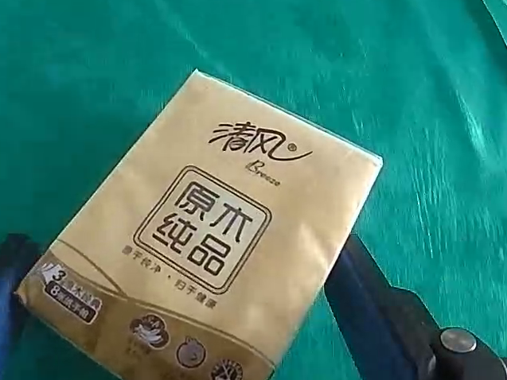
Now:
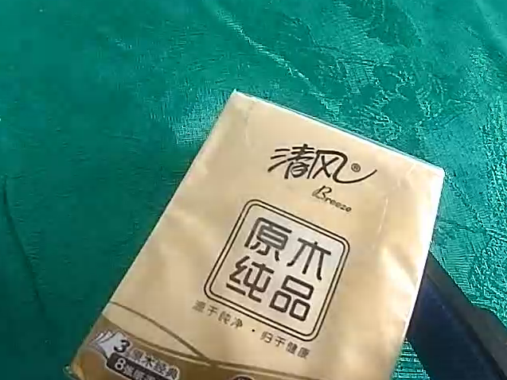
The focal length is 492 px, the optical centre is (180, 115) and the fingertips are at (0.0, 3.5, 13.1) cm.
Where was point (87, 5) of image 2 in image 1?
out of view
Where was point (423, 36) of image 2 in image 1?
[368, 53]
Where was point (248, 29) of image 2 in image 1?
[196, 34]
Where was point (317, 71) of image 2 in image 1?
[258, 82]
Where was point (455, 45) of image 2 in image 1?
[399, 66]
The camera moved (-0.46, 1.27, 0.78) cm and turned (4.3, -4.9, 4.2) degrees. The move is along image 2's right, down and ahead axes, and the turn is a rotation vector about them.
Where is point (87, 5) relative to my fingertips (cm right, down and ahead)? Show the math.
Match in image 1: out of view, so can't triangulate
Depth: about 16.8 cm
Right of the camera: about -3.3 cm
Down from the camera: about -3.9 cm
Offset = (right, down, depth) - fingertips = (-3.3, -3.9, 16.8) - (0.0, 3.5, 13.1) = (-3.3, -7.4, 3.7) cm
Between the fingers? no
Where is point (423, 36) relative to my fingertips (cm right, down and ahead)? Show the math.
Match in image 1: (368, 53)
Lens distortion: too large to triangulate
Depth: about 16.0 cm
Right of the camera: about 8.8 cm
Down from the camera: about -2.9 cm
Offset = (right, down, depth) - fingertips = (8.8, -2.9, 16.0) - (0.0, 3.5, 13.1) = (8.8, -6.4, 2.9) cm
Between the fingers? no
